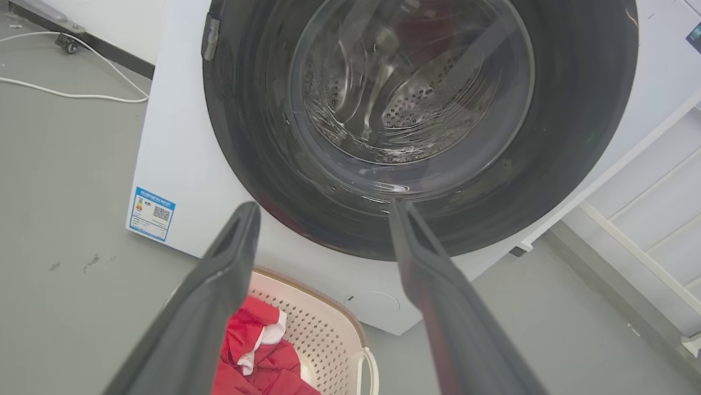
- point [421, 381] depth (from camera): 721mm.
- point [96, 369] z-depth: 450mm.
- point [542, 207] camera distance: 446mm.
